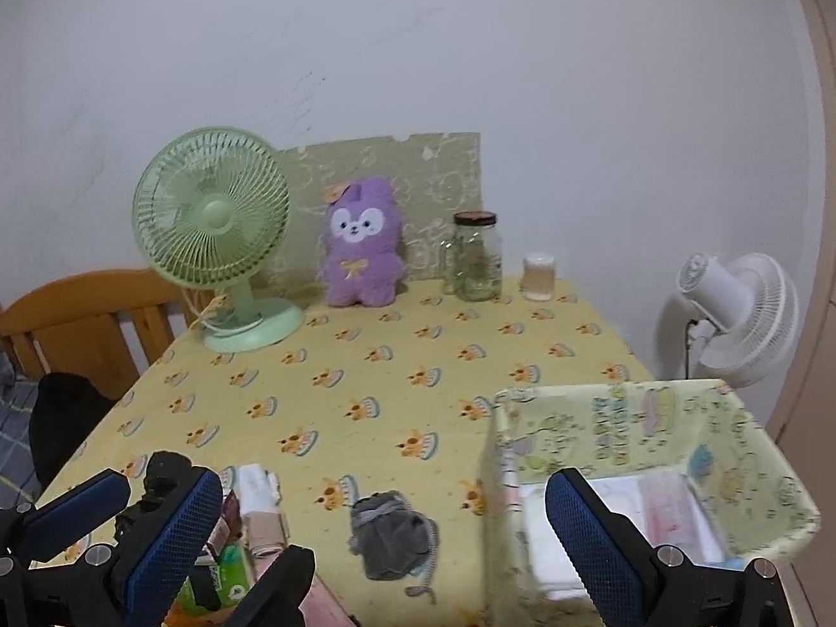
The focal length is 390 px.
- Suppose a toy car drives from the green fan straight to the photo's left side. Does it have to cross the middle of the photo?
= no
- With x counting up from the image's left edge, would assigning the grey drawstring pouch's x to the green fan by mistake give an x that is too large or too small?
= too large
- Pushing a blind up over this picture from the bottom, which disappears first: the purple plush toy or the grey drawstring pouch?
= the grey drawstring pouch
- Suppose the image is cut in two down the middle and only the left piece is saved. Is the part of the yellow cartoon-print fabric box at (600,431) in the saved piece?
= no
